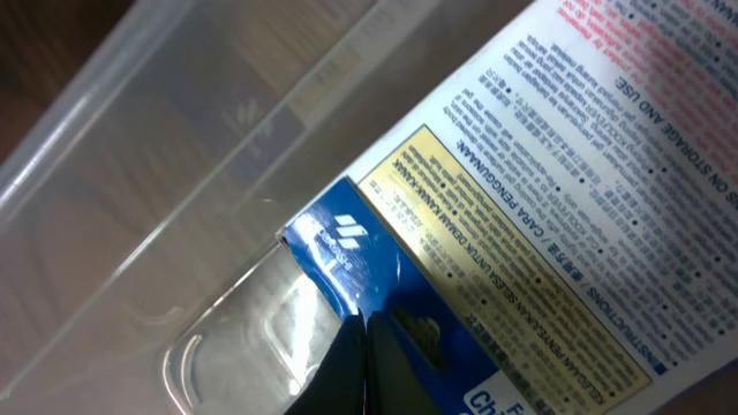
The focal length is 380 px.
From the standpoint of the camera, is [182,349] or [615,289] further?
[182,349]

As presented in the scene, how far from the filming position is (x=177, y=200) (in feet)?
0.526

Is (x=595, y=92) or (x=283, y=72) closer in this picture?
(x=595, y=92)

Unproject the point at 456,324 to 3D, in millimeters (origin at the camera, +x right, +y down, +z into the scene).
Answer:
(23, 30, 95)

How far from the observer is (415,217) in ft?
0.316

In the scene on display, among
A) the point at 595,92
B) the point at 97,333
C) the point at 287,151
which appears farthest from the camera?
the point at 97,333

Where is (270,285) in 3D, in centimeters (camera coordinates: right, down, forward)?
(-3.8, 3.2, 14.9)

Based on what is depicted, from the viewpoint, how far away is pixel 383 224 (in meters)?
0.098

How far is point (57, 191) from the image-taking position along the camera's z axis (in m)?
0.176

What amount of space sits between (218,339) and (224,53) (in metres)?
0.119

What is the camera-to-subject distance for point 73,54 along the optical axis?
0.572 ft

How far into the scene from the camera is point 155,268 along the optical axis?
16.3 centimetres

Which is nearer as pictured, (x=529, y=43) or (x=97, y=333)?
(x=529, y=43)

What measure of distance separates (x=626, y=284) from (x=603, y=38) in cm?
5.8

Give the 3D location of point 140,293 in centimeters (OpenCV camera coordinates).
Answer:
(-10.0, 3.9, 16.5)

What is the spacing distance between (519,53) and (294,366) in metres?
0.132

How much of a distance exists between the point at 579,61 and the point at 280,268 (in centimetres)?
11.9

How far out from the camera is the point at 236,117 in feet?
0.503

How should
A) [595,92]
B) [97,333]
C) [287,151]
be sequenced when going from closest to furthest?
[595,92]
[287,151]
[97,333]

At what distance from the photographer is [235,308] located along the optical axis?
15.3cm

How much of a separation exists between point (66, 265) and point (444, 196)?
0.183m

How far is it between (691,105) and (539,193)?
3.7 cm

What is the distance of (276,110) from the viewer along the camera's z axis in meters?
0.149
